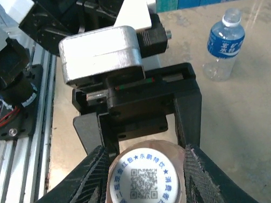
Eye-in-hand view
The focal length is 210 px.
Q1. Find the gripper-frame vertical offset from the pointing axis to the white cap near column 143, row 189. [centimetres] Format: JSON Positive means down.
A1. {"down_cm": 0.4}

